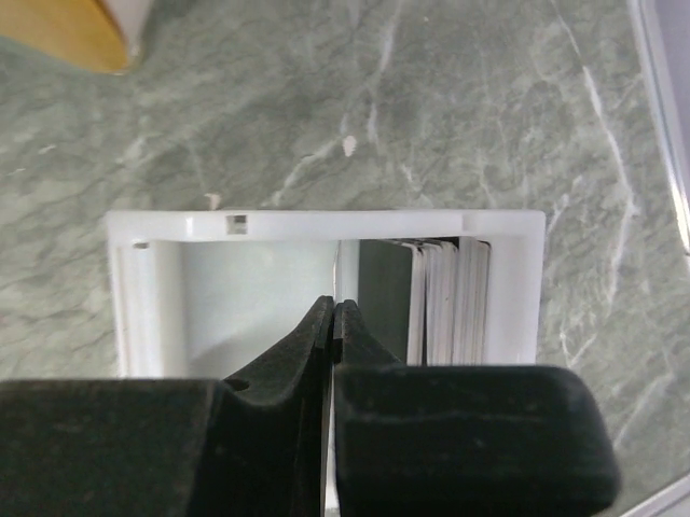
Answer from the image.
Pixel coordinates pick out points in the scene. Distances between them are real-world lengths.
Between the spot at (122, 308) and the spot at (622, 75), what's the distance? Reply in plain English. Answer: Straight-line distance, the spot at (122, 308) to the spot at (622, 75): 32.2 cm.
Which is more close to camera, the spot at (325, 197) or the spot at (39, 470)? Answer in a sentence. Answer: Comparing how far the spot at (325, 197) and the spot at (39, 470) are from the camera, the nearer is the spot at (39, 470).
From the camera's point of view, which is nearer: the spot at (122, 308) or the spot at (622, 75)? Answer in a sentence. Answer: In this photo, of the spot at (122, 308) and the spot at (622, 75), the one closer to the camera is the spot at (122, 308).
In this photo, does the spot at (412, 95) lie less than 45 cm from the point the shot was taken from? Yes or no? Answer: Yes.
